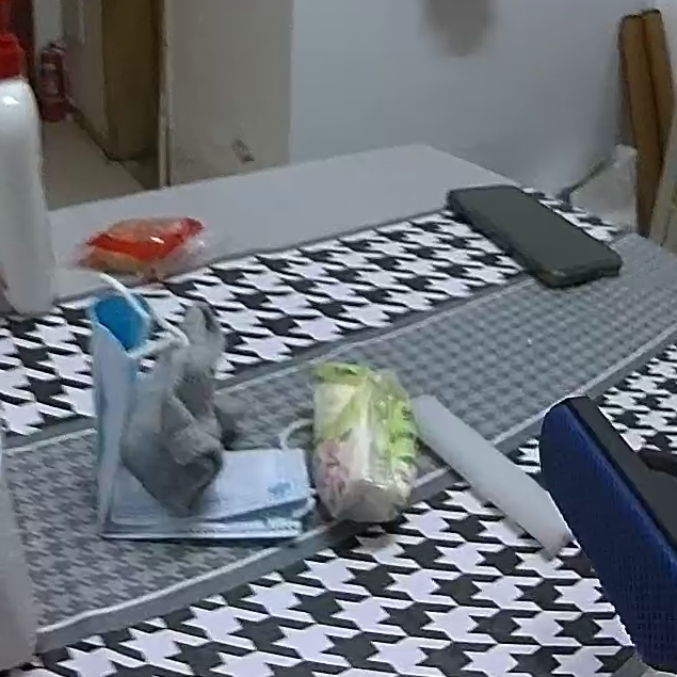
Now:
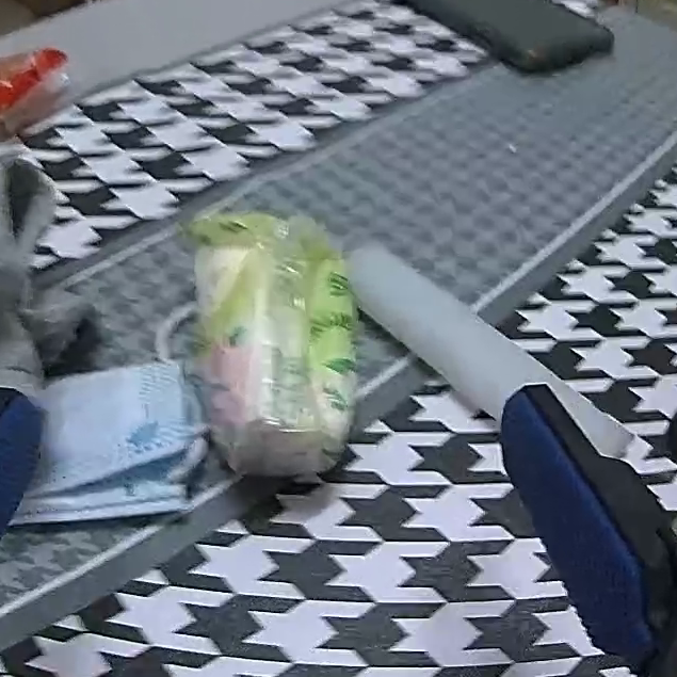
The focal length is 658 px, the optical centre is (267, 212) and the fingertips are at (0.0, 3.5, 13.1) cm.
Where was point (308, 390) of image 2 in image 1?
[389, 469]
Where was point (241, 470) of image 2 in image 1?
[339, 516]
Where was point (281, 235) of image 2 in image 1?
[377, 380]
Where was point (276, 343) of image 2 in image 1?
[372, 441]
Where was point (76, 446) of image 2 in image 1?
[233, 491]
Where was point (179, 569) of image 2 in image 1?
[291, 573]
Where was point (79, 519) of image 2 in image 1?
[225, 538]
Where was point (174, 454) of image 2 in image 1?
[300, 500]
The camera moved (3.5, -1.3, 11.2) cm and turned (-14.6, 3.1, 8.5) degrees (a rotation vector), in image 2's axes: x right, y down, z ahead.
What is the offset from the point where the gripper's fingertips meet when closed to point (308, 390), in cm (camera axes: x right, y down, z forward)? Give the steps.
Match in image 1: (389, 469)
Lens distortion: too large to triangulate
Depth: about 15.4 cm
Right of the camera = (x - centre x) * depth / focal length = (308 - 267) * 15.4 / 658 = 1.0 cm
Down from the camera = (y - centre y) * depth / focal length = (390 - 212) * 15.4 / 658 = 4.2 cm
From the fingertips = (right, down, depth) - fingertips = (1.0, 4.2, 15.4) - (0.0, 3.5, 13.1) = (1.0, 0.7, 2.3) cm
Between the fingers? no
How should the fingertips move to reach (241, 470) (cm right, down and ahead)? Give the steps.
Match in image 1: (339, 516)
Lens distortion: too large to triangulate
Depth: about 15.6 cm
Right of the camera: about -0.7 cm
Down from the camera: about 6.5 cm
From the fingertips = (right, down, depth) - fingertips = (-0.7, 6.5, 15.6) - (0.0, 3.5, 13.1) = (-0.7, 3.0, 2.5) cm
Between the fingers? no
